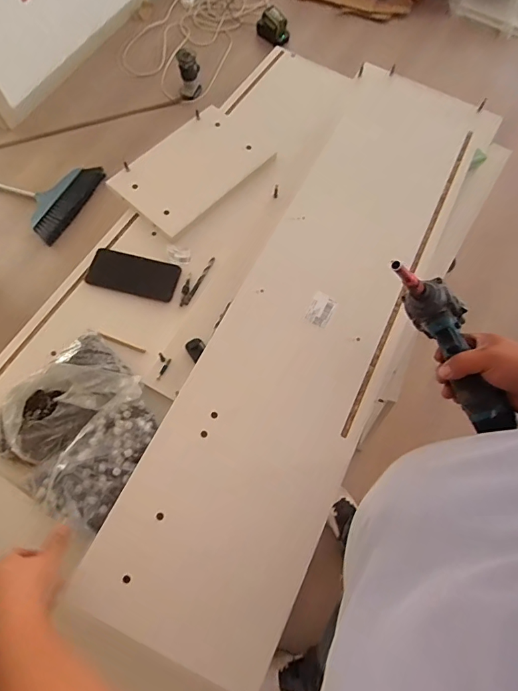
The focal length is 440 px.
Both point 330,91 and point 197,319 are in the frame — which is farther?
point 330,91

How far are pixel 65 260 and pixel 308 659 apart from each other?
1573mm

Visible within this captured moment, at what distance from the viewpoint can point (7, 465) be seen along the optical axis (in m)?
0.684

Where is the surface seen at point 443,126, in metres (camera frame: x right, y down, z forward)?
(0.440, -0.522, 1.039)

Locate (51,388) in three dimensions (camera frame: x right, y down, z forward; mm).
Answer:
(-318, 65, 667)

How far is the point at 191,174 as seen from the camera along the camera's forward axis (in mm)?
884

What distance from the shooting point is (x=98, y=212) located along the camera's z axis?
1.803m

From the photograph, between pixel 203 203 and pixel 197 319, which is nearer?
pixel 197 319

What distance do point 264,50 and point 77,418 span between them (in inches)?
88.53

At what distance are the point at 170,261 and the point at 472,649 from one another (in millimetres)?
711

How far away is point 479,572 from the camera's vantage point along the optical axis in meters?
0.282

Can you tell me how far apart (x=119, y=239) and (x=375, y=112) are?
699mm

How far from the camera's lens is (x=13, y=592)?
455 mm

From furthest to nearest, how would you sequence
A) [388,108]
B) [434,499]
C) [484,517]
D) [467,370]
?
[388,108] > [467,370] > [434,499] > [484,517]

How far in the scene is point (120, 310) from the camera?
0.770 m

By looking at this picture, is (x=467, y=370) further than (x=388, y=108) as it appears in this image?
No

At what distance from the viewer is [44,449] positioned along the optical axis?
0.657m

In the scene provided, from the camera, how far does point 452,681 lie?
0.747 ft

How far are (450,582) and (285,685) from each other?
1157 mm

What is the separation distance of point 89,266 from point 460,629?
0.767 metres

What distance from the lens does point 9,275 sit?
1625 mm

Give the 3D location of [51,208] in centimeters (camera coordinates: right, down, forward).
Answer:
(-81.9, -54.1, 172.1)

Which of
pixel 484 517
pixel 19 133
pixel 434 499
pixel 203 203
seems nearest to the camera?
pixel 484 517
